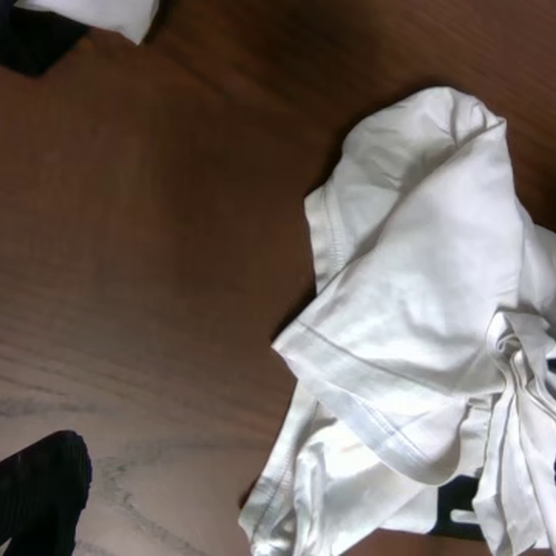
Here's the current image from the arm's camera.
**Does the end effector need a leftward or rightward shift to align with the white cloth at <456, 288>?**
right

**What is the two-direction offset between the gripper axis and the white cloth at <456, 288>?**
right 8.2 centimeters / down 7.2 centimeters

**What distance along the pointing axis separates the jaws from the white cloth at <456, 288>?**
21.1 centimeters

